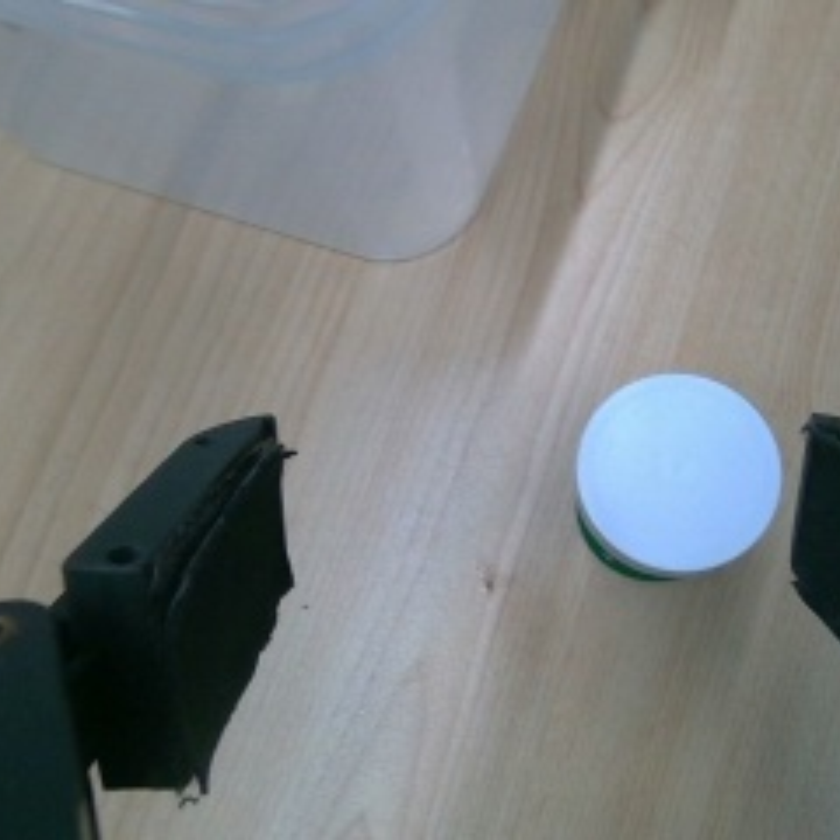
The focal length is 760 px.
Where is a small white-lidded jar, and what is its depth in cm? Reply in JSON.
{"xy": [677, 474], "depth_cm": 15.1}
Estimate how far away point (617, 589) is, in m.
0.199
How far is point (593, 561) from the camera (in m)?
0.201
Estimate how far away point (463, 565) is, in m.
0.206
